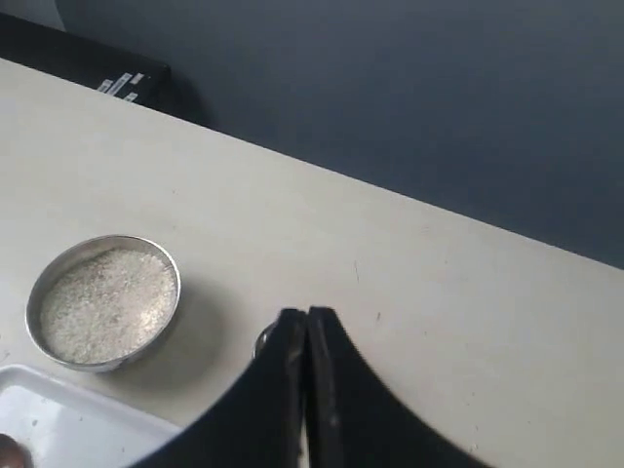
### From the camera, how far is the black box seen at (118, 83)? [mm] Reply in plain English.
About 927 mm from the camera.

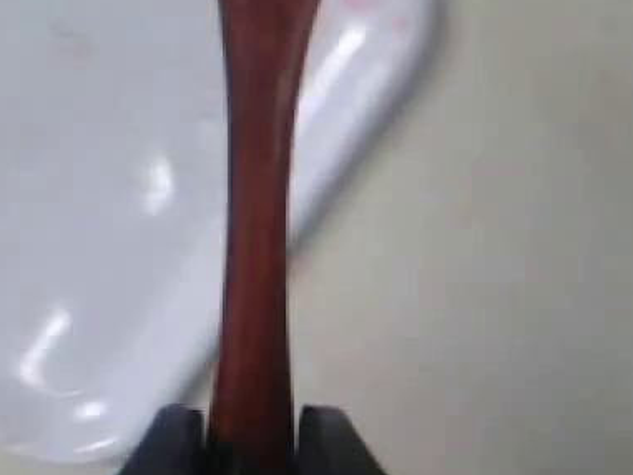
### From the camera, how far is the reddish-brown spoon seen at (256, 215)? [mm] Reply in plain English.
About 101 mm from the camera.

